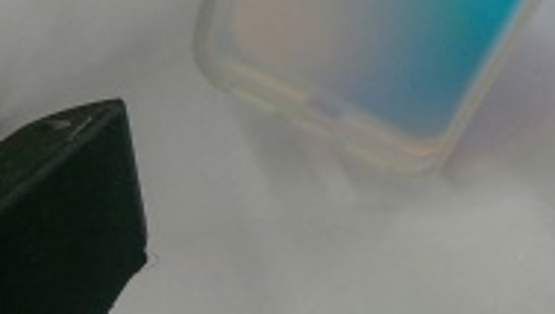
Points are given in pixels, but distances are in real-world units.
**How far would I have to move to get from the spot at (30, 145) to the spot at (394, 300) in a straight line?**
0.120 m

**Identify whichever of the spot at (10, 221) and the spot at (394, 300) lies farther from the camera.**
the spot at (394, 300)

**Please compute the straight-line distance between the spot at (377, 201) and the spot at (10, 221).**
0.137 m

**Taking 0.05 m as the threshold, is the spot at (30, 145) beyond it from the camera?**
yes

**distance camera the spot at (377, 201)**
0.194 m

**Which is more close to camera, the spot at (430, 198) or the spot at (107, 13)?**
the spot at (430, 198)

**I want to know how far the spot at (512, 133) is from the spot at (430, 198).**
0.031 m

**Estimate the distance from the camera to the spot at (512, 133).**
0.178 m

